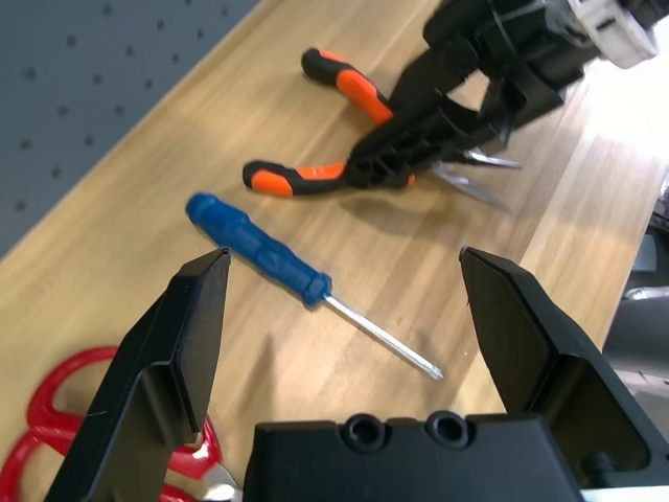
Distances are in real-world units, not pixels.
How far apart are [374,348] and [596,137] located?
21.9 cm

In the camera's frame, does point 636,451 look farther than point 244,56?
No

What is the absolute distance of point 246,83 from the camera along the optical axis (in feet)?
0.947

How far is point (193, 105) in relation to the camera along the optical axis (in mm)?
278

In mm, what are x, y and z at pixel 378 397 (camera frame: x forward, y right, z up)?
(217, 24, -77)

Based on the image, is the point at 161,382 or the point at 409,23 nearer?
the point at 161,382

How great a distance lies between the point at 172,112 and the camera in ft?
0.899

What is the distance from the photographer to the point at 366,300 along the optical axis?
0.237 metres

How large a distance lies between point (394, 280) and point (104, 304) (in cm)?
16.7

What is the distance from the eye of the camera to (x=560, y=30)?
162 millimetres

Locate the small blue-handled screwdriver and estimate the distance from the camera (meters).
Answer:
(262, 251), 0.228 meters

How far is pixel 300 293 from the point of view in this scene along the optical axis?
227mm

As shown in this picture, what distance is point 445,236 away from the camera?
10.04 inches

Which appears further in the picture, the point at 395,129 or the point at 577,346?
the point at 395,129

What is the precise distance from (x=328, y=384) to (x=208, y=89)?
212 mm

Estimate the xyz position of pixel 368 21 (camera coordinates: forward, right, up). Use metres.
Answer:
(0.319, 0.028, 0.180)

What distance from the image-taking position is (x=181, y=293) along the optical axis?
9.7 cm

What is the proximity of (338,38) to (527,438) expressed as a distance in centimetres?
31.4
